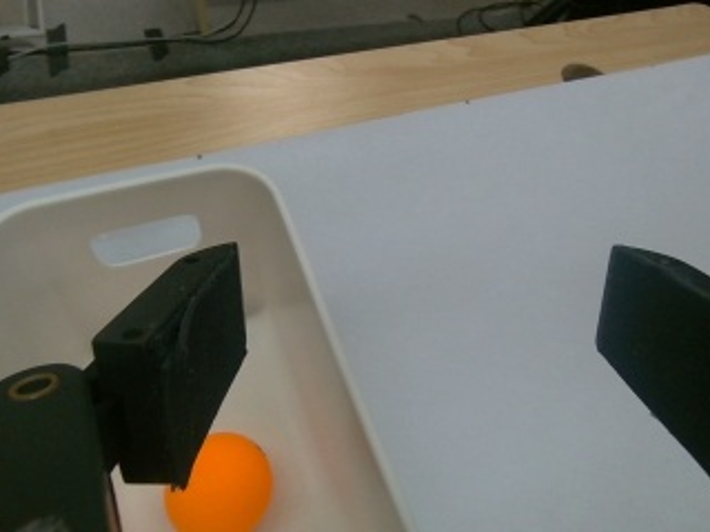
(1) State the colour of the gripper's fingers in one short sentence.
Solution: The gripper's fingers are black.
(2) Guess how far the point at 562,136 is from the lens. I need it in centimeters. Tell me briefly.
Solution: Somewhere near 35.9 cm.
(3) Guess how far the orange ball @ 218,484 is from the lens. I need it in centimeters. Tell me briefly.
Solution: It's about 18.9 cm away.
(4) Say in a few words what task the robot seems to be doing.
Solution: Picking up or placing a ball
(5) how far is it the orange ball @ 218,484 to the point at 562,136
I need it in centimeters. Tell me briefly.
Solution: Roughly 32.8 cm.
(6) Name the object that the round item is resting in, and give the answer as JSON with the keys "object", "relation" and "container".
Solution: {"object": "ball", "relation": "in", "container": "tray"}
